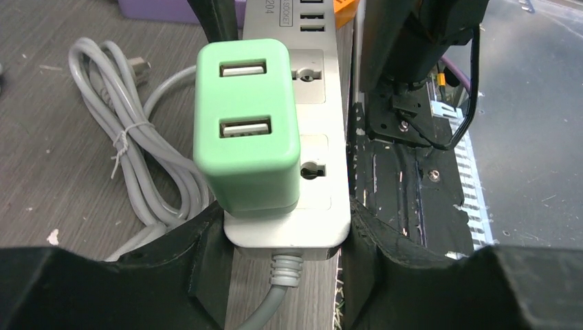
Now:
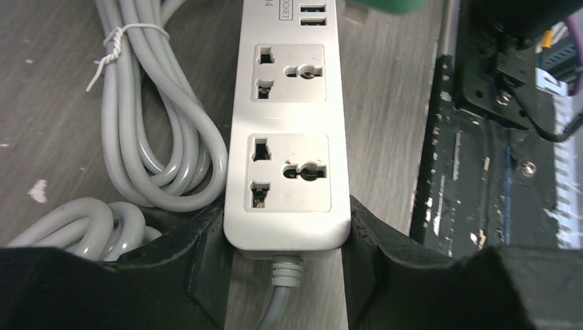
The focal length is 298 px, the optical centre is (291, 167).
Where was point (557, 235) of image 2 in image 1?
[468, 224]
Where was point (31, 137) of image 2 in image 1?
[49, 201]
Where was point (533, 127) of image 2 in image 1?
[431, 144]
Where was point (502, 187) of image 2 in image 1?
[416, 193]
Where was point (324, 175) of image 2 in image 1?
moved
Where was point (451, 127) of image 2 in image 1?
[367, 153]
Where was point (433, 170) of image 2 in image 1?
[355, 187]
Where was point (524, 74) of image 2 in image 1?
[420, 107]
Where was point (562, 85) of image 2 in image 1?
[458, 110]
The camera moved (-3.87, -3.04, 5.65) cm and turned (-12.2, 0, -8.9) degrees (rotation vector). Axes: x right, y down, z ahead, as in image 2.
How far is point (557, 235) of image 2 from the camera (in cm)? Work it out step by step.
Match in image 1: (468, 224)
Lens distortion: small
Corrected for the turn = (468, 224) rotated by (12.2, 0, 8.9) degrees = (457, 186)
Parallax in x = 457 − 557 = -100 px
Pixels from centre = 457 − 291 = 166 px
Depth = (focal length × move right − pixels from centre × move ahead) ÷ parallax = (298 × (-3.87) − 166 × 5.65) ÷ (-100) = (-1153.26 − 937.9) ÷ (-100) = -2091.16 ÷ (-100) = 20.9 cm
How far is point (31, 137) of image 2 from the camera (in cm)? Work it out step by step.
Match in image 1: (49, 201)
Lens distortion: small
Corrected for the turn = (49, 201) rotated by (12.2, 0, 8.9) degrees = (49, 99)
Parallax in y = 99 − 137 = -38 px
Pixels from centre = 99 − 167 = -68 px
Depth = (focal length × move down − pixels from centre × move ahead) ÷ parallax = (298 × (-3.04) − (-68) × 5.65) ÷ (-38) = (-905.92 − (-384.2)) ÷ (-38) = -521.72 ÷ (-38) = 13.7 cm
